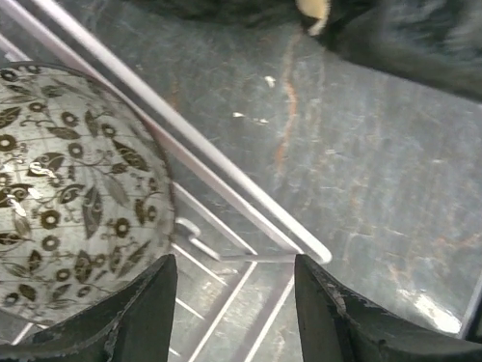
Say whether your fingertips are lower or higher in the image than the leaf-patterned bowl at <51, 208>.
lower
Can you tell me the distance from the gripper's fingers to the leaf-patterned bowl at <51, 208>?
about 8.7 cm
